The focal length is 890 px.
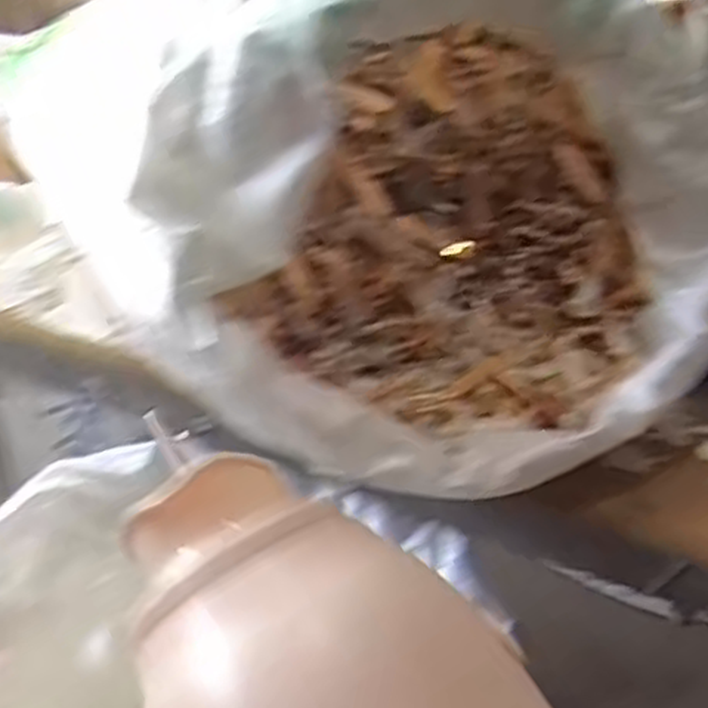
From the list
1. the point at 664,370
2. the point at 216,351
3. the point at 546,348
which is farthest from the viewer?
the point at 546,348

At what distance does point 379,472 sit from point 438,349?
0.144 meters

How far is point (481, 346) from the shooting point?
617 millimetres

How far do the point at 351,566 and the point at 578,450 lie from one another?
0.253 meters

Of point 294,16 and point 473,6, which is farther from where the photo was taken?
point 473,6

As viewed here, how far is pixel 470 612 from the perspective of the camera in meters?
0.298

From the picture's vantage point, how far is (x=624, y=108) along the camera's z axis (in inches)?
23.90

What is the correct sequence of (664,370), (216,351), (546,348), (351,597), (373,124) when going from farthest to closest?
(373,124)
(546,348)
(664,370)
(216,351)
(351,597)

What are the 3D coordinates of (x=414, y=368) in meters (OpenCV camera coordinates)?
(0.040, 0.011, 0.608)

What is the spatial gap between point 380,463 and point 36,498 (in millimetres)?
257

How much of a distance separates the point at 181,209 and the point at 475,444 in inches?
8.60

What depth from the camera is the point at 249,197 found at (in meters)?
0.521

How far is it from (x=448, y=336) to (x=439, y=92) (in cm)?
20.0

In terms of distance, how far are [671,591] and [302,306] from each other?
11.41 inches

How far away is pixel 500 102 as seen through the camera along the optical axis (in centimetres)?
70.6

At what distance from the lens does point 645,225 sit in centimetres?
62.9

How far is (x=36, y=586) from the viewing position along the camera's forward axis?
0.595m

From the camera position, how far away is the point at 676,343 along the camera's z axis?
573 mm

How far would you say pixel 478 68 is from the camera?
0.715 meters

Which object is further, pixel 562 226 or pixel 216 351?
pixel 562 226

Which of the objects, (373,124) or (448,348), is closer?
(448,348)

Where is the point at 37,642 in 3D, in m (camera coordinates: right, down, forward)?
(-0.222, 0.202, 0.592)

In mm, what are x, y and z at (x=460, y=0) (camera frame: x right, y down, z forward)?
(65, -221, 604)
